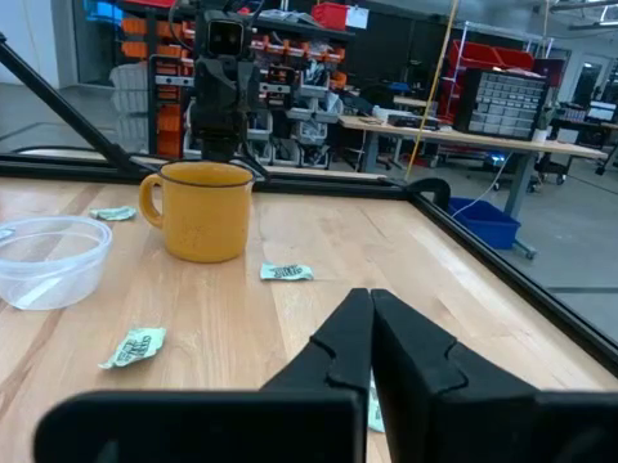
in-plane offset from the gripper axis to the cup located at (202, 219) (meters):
left by 0.147, down by 0.088
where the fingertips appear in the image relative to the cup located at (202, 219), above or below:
below
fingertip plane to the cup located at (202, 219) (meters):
0.340
